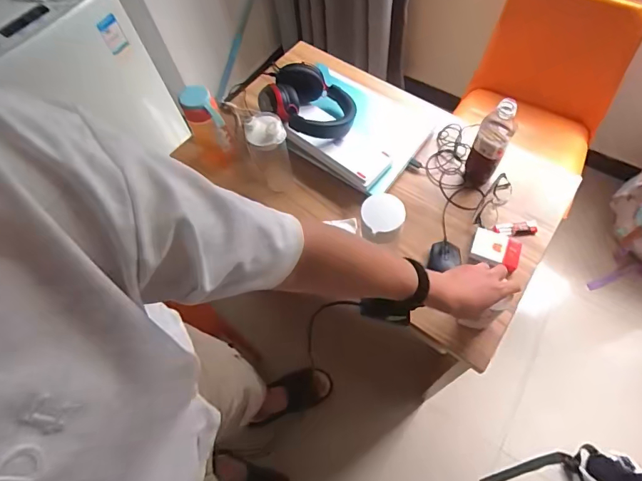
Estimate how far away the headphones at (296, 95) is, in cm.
91.9
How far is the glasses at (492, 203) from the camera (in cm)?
87.7
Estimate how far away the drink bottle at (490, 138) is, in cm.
83.5
